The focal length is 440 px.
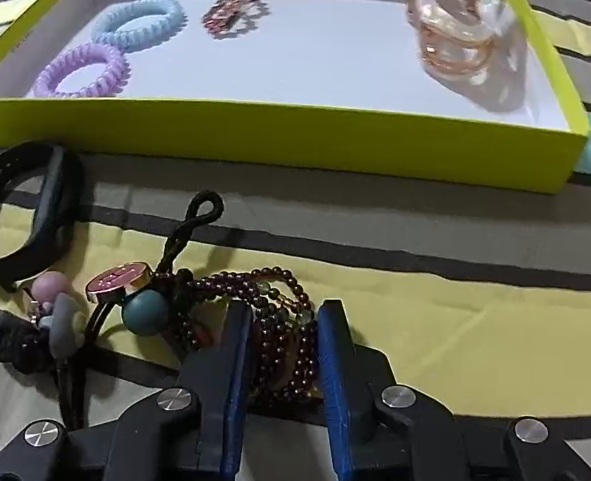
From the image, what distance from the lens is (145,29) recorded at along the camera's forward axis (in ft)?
0.672

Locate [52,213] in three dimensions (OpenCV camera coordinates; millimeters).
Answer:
(-86, -8, 137)

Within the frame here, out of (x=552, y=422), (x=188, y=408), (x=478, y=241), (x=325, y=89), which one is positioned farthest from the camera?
(x=325, y=89)

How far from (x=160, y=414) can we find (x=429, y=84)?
0.176 metres

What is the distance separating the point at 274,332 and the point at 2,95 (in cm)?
19.5

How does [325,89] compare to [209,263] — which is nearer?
[209,263]

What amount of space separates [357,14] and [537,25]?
0.101m

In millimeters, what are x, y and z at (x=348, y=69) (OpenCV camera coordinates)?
(25, -80, 192)

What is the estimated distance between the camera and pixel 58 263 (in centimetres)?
14.2

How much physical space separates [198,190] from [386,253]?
0.235ft

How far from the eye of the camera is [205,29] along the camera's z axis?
0.702 ft

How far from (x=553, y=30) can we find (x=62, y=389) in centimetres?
31.4

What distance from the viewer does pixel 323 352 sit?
0.105 meters

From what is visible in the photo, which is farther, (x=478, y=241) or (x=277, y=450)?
(x=478, y=241)

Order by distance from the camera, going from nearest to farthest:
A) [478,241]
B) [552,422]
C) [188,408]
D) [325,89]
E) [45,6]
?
[188,408] < [552,422] < [478,241] < [325,89] < [45,6]

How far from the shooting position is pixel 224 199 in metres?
0.155

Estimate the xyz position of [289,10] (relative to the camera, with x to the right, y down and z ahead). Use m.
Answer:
(-0.002, -0.130, 0.223)

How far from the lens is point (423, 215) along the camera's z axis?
14.9 centimetres

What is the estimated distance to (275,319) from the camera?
0.121 metres

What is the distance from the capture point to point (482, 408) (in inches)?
4.44

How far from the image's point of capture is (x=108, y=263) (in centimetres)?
14.2

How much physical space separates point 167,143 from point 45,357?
0.089m

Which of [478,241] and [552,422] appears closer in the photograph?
[552,422]
